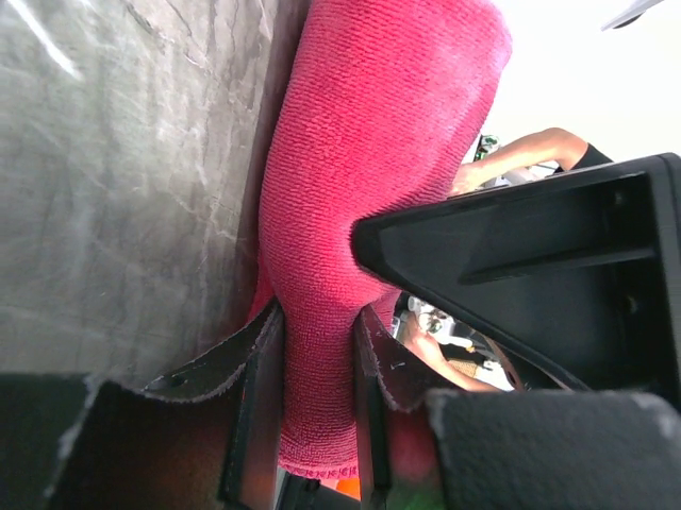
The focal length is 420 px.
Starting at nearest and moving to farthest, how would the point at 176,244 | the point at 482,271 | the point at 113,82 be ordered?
the point at 113,82, the point at 176,244, the point at 482,271

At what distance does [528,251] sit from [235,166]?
0.281 ft

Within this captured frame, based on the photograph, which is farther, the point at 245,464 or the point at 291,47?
the point at 291,47

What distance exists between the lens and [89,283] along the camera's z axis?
7.5cm

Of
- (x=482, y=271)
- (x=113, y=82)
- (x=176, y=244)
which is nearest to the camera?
(x=113, y=82)

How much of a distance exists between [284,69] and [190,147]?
4.9 cm

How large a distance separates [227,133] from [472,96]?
67mm

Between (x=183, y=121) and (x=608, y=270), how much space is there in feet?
0.40

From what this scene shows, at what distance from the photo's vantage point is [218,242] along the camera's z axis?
0.12 metres

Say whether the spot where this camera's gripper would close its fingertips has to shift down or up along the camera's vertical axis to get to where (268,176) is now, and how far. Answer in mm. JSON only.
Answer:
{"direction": "up", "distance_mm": 41}

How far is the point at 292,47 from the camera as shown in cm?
12.6

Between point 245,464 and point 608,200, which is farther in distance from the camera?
point 608,200

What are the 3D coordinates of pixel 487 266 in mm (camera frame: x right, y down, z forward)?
(43, 2, 119)

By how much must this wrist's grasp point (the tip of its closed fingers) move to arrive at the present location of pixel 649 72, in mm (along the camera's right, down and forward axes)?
(910, -557, 1050)

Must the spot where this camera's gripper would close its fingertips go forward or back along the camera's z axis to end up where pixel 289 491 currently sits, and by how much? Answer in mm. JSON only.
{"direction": "forward", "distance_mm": 174}

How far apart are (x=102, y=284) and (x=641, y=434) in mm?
83

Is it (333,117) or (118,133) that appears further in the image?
(333,117)

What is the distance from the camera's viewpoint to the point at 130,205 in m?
0.08

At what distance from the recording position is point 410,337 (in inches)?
40.42

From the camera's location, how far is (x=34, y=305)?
6.6cm

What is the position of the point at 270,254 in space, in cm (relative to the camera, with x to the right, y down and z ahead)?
(-2.0, -0.1, 12.4)

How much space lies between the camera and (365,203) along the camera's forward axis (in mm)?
117

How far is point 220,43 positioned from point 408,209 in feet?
0.21

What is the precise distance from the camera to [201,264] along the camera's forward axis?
0.365 feet

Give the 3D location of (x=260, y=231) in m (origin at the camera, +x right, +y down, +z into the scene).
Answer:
(-0.024, -0.008, 0.128)

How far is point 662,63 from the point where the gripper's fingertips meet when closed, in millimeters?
1498

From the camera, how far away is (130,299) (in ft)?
0.29
